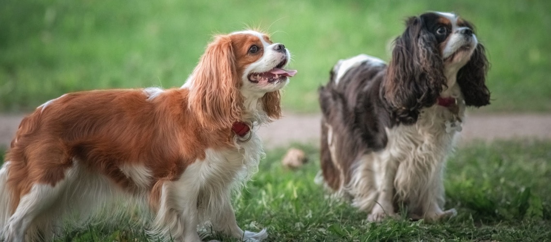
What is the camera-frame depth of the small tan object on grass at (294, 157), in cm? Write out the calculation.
Edges: (281, 160), (308, 160)
Real span across the view ≈ 29.6 cm
Span in the image = 308 - 281 = 27 px
Focal length ≈ 690 px
Distance from the camera = focal length · real span / span in the image = 690 · 29.6 / 27 = 756.4 cm
